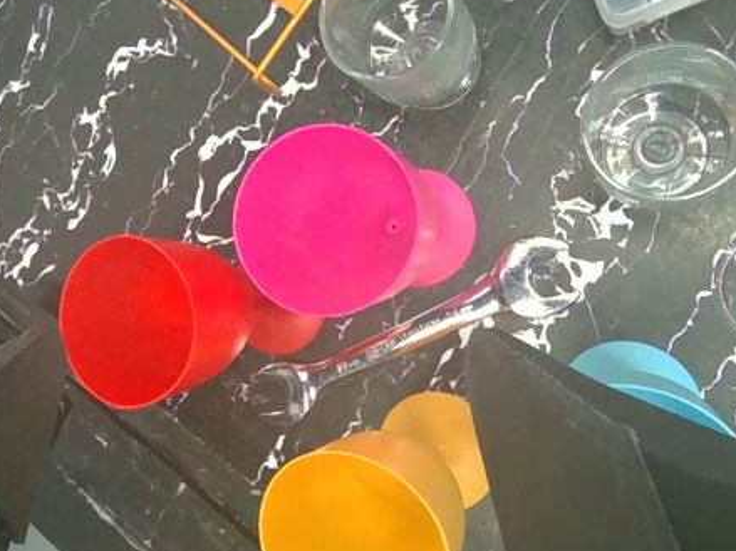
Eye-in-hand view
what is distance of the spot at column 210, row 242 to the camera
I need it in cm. 51.2 cm.
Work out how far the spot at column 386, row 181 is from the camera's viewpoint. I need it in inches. 11.9 in.
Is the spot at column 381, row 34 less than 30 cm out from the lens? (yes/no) No.
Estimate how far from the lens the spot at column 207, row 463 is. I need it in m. 0.523 m.
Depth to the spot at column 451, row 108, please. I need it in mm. 458 mm.
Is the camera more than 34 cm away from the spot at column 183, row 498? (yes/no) Yes.
